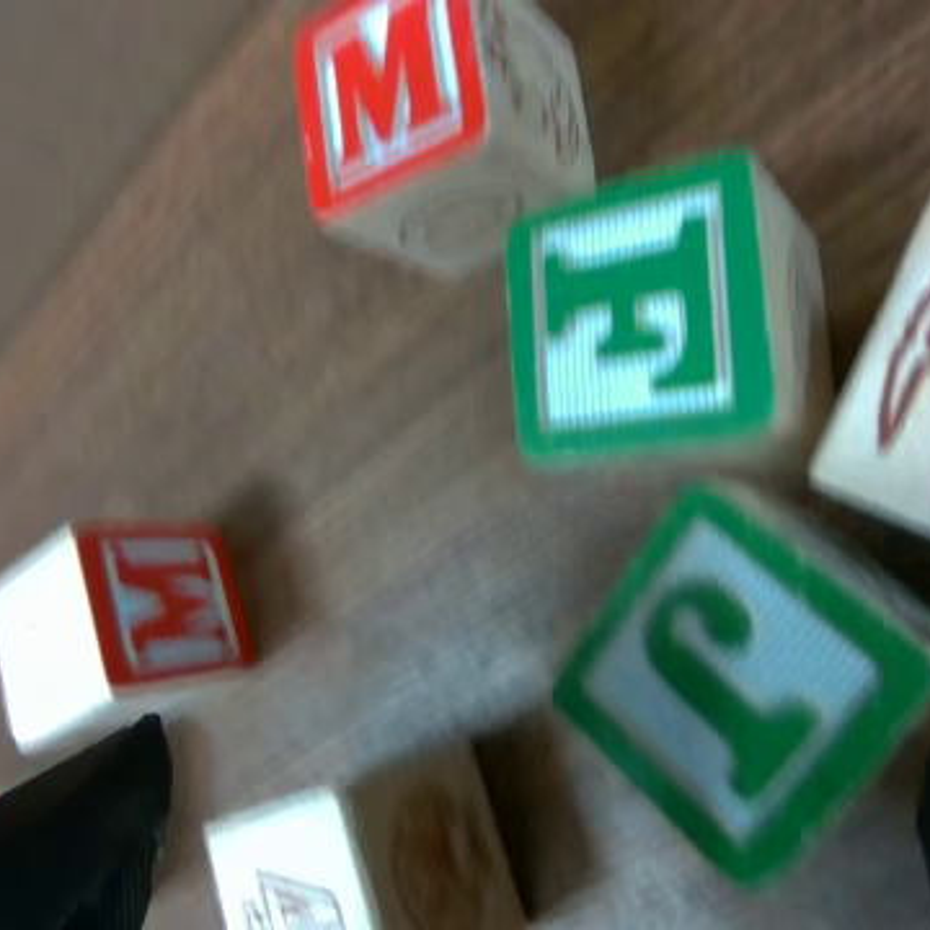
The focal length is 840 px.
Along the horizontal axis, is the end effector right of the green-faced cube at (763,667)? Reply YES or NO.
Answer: NO
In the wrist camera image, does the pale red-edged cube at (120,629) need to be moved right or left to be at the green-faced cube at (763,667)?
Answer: right
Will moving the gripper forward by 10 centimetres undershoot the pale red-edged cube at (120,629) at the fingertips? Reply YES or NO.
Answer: NO
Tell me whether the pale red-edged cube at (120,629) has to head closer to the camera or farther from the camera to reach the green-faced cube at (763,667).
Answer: closer
